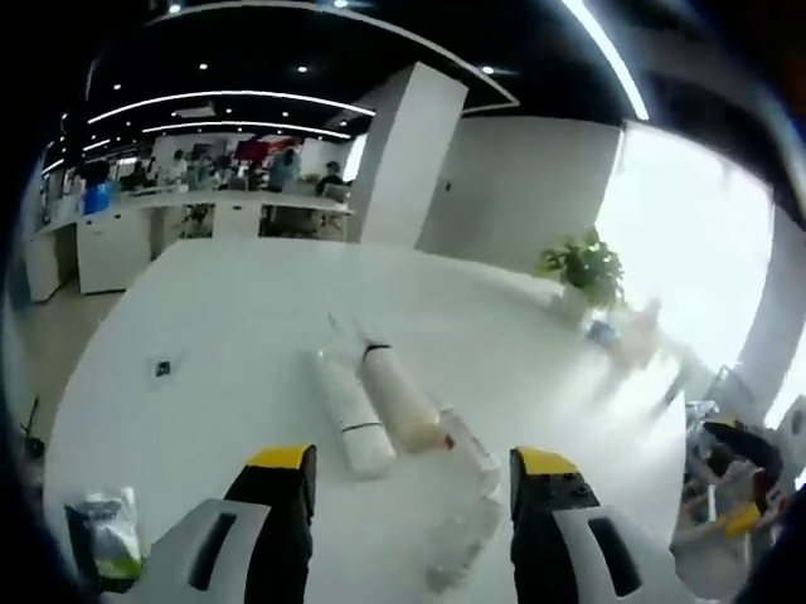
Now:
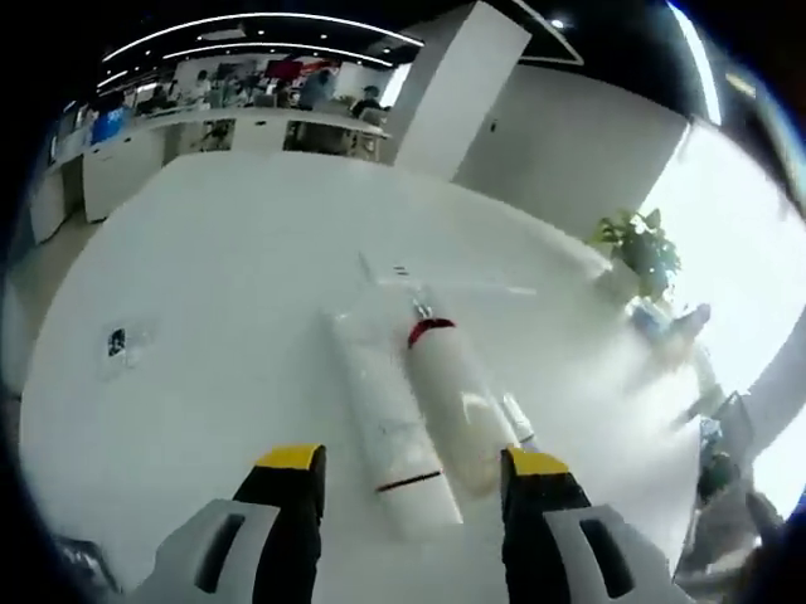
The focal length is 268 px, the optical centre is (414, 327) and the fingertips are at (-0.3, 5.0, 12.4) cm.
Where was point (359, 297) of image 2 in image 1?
[332, 341]
